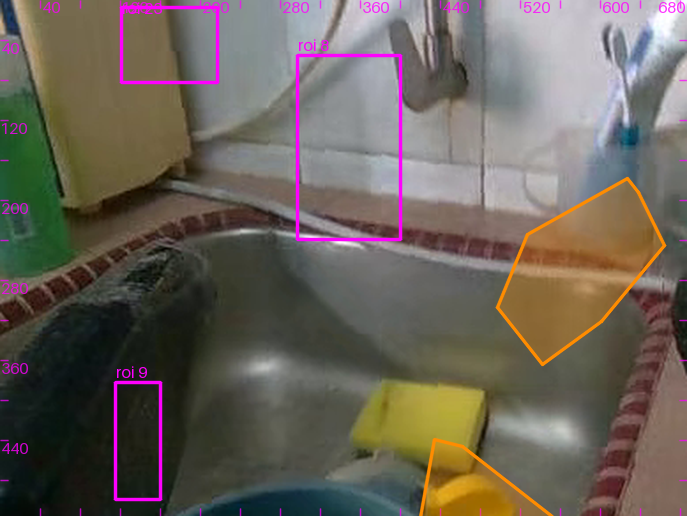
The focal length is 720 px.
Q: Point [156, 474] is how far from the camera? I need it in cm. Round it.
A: 8 cm.
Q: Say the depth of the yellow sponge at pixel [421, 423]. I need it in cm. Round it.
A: 55 cm.
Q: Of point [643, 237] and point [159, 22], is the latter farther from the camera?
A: Yes.
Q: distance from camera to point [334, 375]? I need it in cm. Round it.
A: 63 cm.
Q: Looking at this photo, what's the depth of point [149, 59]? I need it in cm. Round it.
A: 65 cm.
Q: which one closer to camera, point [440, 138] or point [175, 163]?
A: Point [440, 138].
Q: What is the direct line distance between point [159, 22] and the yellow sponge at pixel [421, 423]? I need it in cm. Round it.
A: 43 cm.
